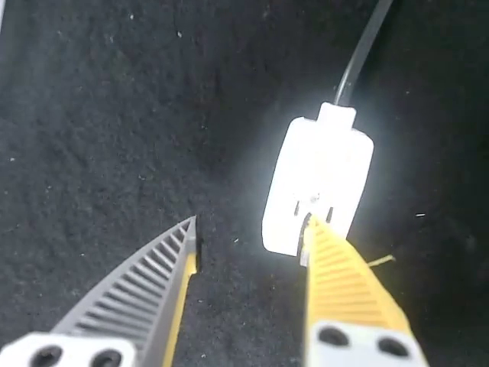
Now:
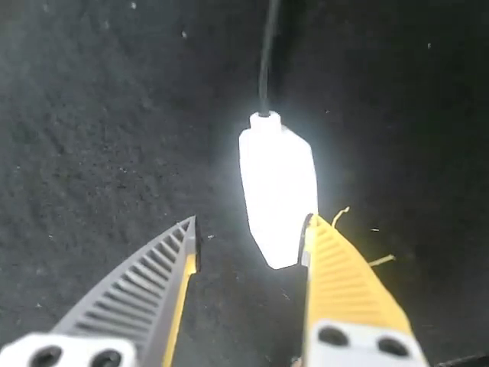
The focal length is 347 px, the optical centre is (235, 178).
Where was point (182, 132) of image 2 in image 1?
[191, 131]
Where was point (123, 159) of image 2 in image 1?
[140, 166]
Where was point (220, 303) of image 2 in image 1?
[258, 319]
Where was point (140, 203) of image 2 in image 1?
[161, 211]
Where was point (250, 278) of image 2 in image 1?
[286, 287]
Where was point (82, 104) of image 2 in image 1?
[99, 117]
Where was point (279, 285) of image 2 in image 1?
hidden
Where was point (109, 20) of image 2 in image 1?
[114, 35]
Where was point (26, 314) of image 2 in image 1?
hidden
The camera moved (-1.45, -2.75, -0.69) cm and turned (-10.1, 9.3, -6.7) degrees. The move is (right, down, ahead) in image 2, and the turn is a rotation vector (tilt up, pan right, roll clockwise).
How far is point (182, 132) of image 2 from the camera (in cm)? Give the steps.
Same point in image 1: (191, 131)
Lens distortion: small
Corrected for the turn = (191, 131) rotated by (10.1, -9.3, 6.7) degrees = (139, 55)
Disparity in y = 55 - 132 = -77 px
Pixels from centre = 55 - 178 = -123 px
Depth = (focal length * move down - pixels from centre * move ahead) / disparity = (347 * (-2.75) - (-123) * (-0.69)) / (-77) = (-954.25 - 84.87) / (-77) = -1039.12 / (-77) = 13.5 cm
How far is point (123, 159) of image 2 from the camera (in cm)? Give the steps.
Same point in image 1: (140, 166)
Lens distortion: small
Corrected for the turn = (140, 166) rotated by (10.1, -9.3, 6.7) degrees = (79, 85)
Disparity in y = 85 - 159 = -74 px
Pixels from centre = 85 - 178 = -93 px
Depth = (focal length * move down - pixels from centre * move ahead) / disparity = (347 * (-2.75) - (-93) * (-0.69)) / (-74) = (-954.25 - 64.17) / (-74) = -1018.42 / (-74) = 13.8 cm
